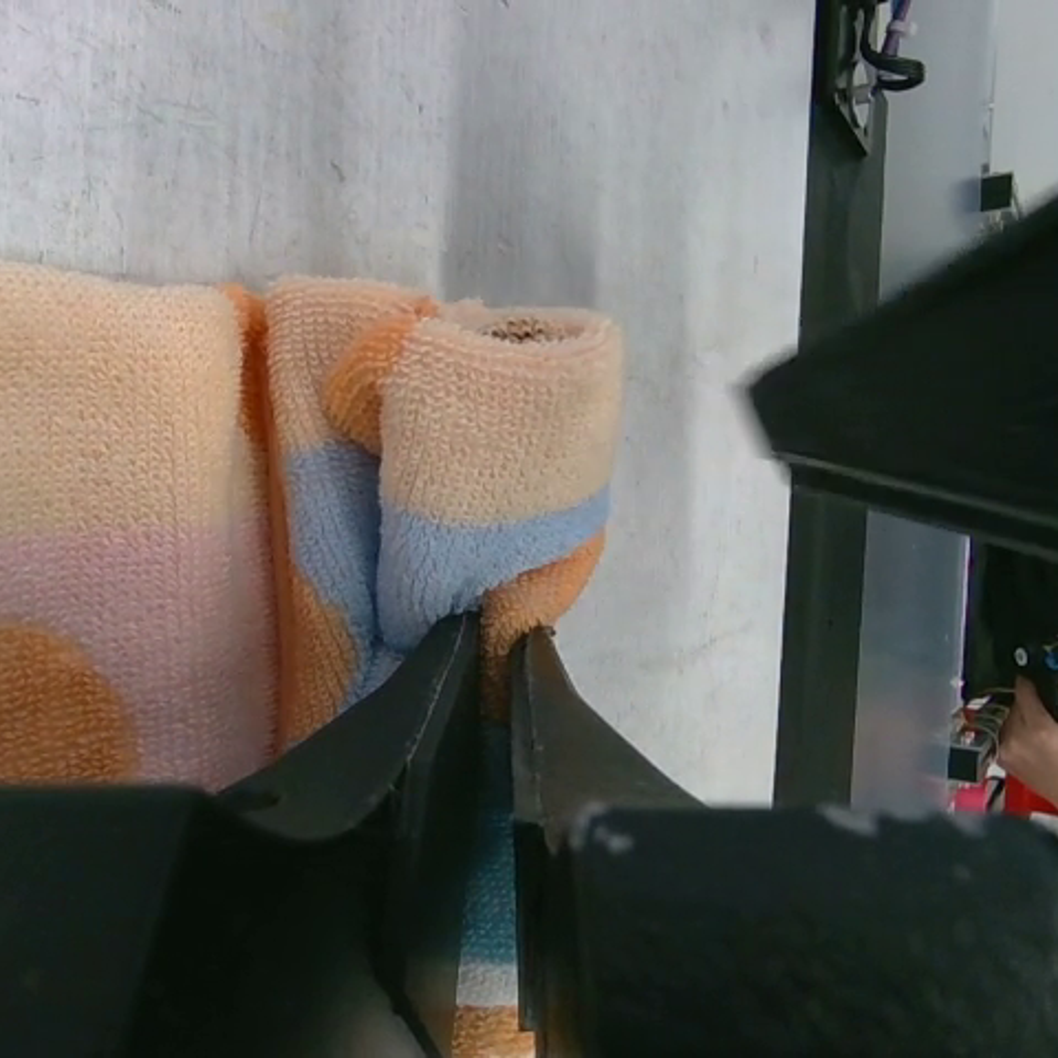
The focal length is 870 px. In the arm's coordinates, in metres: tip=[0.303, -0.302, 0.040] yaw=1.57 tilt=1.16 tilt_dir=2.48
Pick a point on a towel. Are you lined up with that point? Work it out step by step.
Towel: at (444, 430)
Where the gripper would land if lowered straight down: (357, 618)
Error right in the picture: about -0.024 m (as if seen from straight overhead; perspective puts the point's pixel right of the landing spot)
Error up in the picture: about 0.035 m
Picture right, in the arm's axes = (cos(yaw), sin(yaw)) = (cos(1.57), sin(1.57)) = (0.001, 1.000)
Picture up, in the arm's axes = (-sin(yaw), cos(yaw)) = (-1.000, 0.001)
Move = error right * picture right + error up * picture up = -0.024 * (0.001, 1.000) + 0.035 * (-1.000, 0.001) = (-0.035, -0.024) m
New position = tip + move = (0.303, -0.302) + (-0.035, -0.024) = (0.268, -0.326) m
Distance to move = sqrt((-0.035)^2 + (-0.024)^2) = 0.042 m
Lined up (within 0.02 m)? 0.042 >= 0.02, so no
